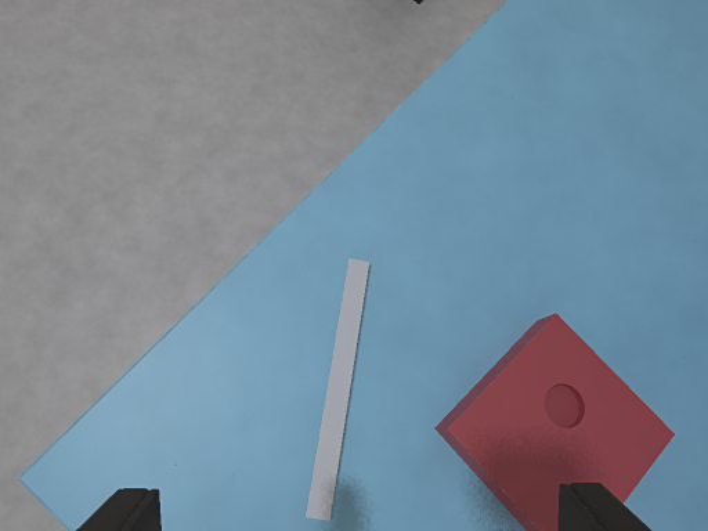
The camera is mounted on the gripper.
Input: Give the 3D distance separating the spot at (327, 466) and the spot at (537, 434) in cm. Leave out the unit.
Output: 12.6
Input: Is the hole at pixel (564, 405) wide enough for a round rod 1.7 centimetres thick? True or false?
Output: True
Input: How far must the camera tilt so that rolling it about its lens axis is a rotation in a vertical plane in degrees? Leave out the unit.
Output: 71
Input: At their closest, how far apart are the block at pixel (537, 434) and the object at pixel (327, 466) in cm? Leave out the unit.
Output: 5.7
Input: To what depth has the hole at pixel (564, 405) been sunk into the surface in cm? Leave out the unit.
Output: 0.7
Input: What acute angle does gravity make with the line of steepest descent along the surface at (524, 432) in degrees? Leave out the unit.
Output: 90
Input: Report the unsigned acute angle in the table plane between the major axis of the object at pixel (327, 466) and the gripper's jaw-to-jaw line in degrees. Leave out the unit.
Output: 80
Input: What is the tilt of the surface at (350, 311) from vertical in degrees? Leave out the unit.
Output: 90
